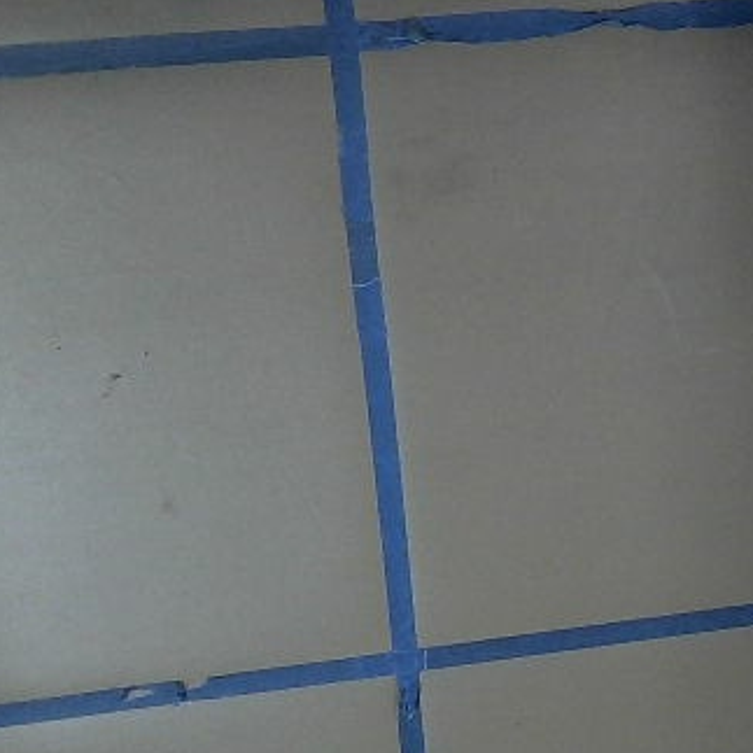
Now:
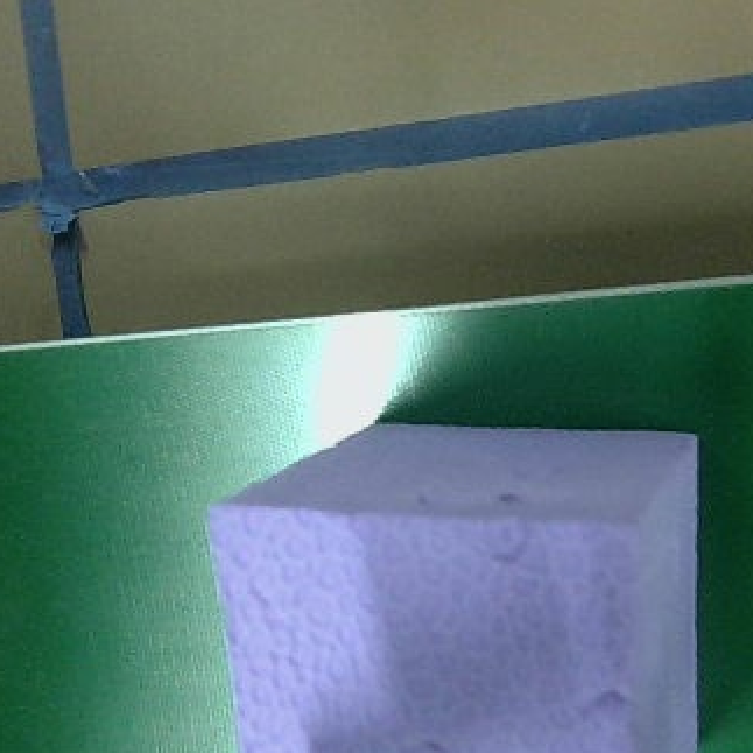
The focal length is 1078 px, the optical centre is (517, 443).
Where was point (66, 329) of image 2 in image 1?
out of view
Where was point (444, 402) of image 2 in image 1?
out of view
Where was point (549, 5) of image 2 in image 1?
out of view
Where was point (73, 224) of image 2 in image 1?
out of view
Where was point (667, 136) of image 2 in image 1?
out of view
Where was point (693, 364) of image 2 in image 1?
out of view
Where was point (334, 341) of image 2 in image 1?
out of view
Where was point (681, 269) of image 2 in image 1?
out of view
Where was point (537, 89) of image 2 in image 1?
out of view
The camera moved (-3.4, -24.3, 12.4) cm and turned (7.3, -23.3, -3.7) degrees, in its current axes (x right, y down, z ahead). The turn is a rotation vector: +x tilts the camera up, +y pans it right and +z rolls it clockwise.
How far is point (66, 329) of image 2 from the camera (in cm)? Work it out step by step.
In image 1: out of view, so can't triangulate
Estimated depth ~ 28.7 cm
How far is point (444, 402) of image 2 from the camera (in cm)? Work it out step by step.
In image 1: out of view, so can't triangulate
Estimated depth ~ 18.9 cm
